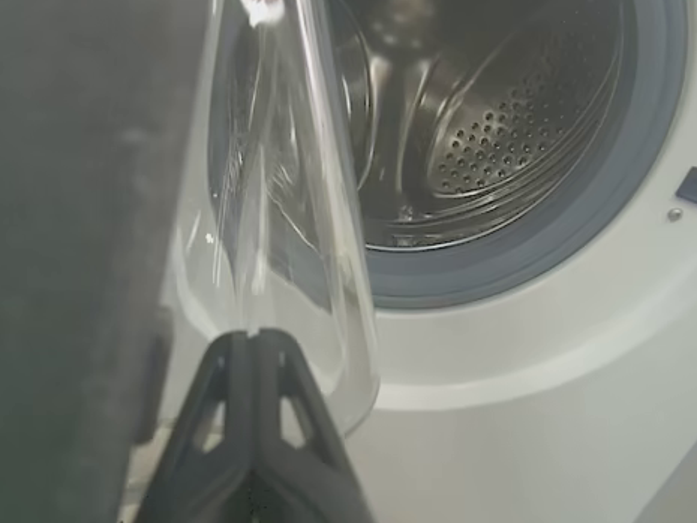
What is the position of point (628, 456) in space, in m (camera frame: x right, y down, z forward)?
(0.199, 0.139, 0.564)

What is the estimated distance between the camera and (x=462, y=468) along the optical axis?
0.58 m

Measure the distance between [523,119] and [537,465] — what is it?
25.8cm

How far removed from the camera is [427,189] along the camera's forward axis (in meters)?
0.52

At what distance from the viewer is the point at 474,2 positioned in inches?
18.03

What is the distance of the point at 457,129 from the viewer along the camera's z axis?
0.50 m

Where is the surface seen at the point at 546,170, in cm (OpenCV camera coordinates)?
(12.7, -5.9, 49.6)

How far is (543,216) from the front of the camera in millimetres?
503

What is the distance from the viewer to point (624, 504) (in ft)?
1.92

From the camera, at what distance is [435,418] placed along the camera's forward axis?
561 millimetres

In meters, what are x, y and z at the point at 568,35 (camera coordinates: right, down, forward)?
(0.131, -0.136, 0.453)

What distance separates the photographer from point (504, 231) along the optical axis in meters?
0.51

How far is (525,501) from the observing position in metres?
0.59
